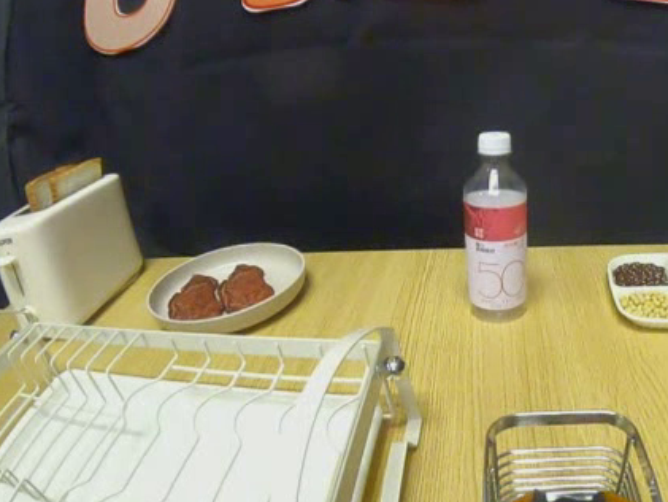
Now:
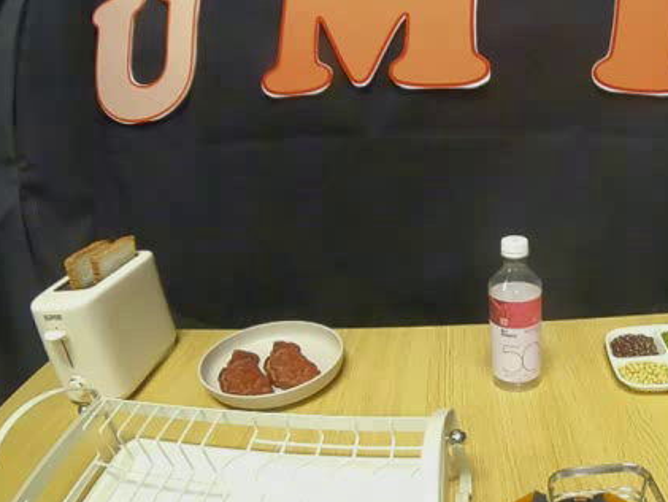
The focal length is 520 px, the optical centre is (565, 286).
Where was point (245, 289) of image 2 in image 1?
[218, 216]
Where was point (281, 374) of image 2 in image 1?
[234, 298]
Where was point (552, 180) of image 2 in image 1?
[554, 91]
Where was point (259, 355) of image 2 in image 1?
[217, 279]
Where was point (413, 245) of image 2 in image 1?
[397, 164]
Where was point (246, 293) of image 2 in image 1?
[220, 220]
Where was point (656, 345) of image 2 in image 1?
[667, 275]
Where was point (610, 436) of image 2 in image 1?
[601, 379]
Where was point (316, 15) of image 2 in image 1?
out of view
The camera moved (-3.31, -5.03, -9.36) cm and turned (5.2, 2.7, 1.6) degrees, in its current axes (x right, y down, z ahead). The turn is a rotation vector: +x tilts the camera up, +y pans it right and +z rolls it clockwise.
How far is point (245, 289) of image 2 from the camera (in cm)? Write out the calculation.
Same point in image 1: (218, 216)
Lens distortion: too large to triangulate
Depth by eye: about 72.0 cm
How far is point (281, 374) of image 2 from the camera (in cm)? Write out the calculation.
Same point in image 1: (234, 298)
Lens distortion: too large to triangulate
Depth by eye: about 53.9 cm
